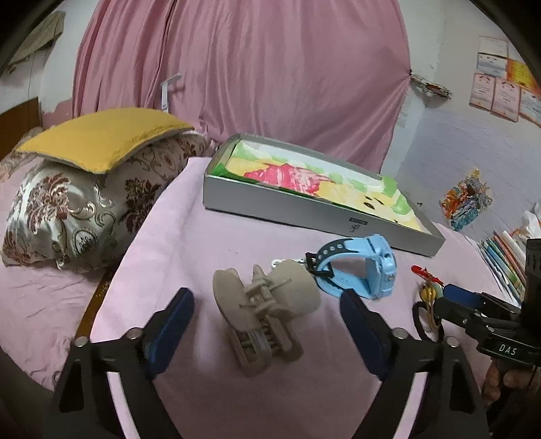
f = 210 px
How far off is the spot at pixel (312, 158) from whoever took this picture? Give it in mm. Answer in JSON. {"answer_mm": 413}
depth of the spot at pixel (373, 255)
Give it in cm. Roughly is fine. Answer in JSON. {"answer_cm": 14}
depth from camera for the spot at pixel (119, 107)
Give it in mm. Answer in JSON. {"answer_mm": 1004}
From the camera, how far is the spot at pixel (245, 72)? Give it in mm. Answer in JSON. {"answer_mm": 970}
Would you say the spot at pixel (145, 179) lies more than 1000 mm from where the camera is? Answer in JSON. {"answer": false}
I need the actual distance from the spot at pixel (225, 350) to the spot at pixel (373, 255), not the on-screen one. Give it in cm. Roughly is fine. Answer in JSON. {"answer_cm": 12}
